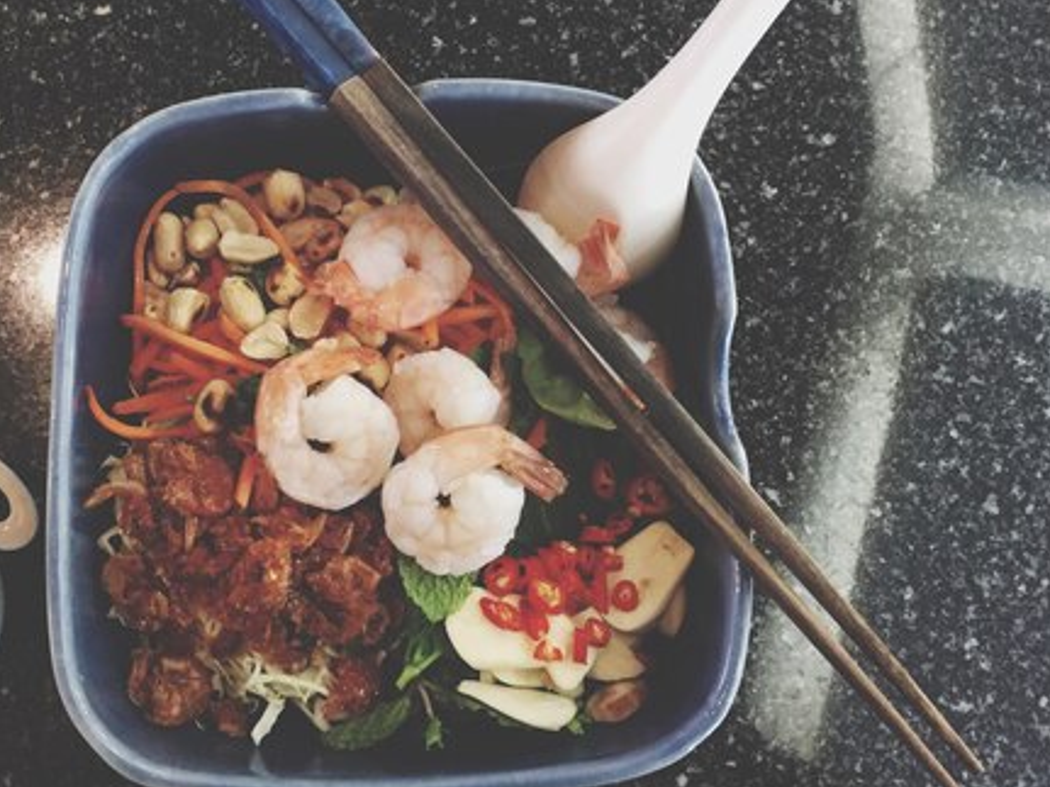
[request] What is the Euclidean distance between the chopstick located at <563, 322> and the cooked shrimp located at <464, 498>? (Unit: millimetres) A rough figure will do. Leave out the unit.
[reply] 43
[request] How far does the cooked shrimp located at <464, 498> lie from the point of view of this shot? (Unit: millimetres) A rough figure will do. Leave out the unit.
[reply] 433
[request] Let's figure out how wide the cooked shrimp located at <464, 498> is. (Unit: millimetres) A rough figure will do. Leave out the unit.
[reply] 36
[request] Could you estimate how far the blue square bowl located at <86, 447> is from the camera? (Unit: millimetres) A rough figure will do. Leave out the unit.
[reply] 457
